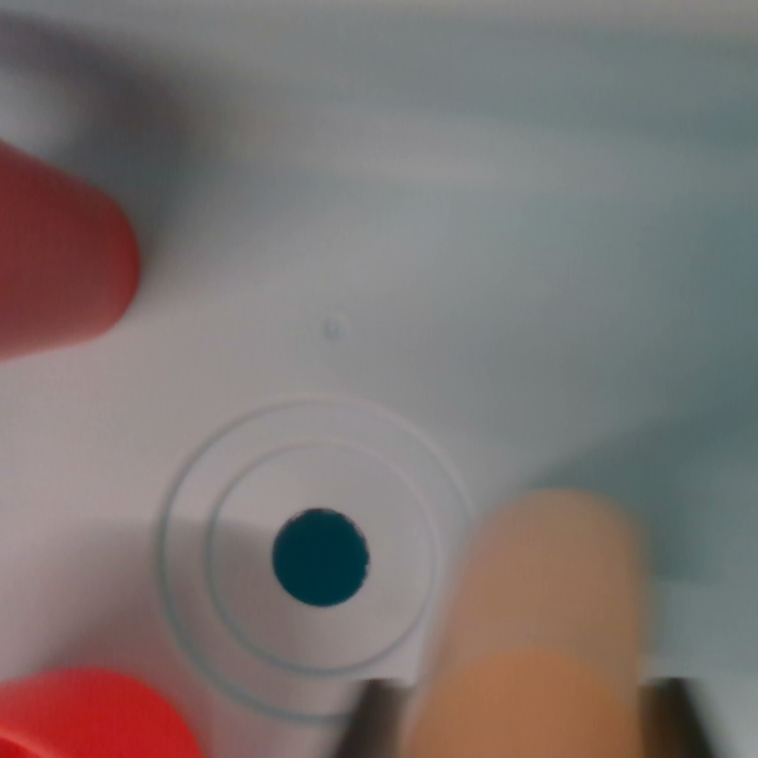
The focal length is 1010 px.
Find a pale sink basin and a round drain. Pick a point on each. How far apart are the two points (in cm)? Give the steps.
Pale sink basin: pixel (655, 260), depth ≈ 17.8 cm
Round drain: pixel (319, 559), depth ≈ 18.6 cm
Gap in the image plane ≈ 8.1 cm
Depth gap = 18.6 - 17.8 = 0.8 cm
Distance = sqrt(gap in the image plane^2 + depth gap^2) = sqrt(8.1^2 + 0.8^2) = 8.1 cm
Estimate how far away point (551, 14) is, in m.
0.12
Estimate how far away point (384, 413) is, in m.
0.18
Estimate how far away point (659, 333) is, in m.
0.18
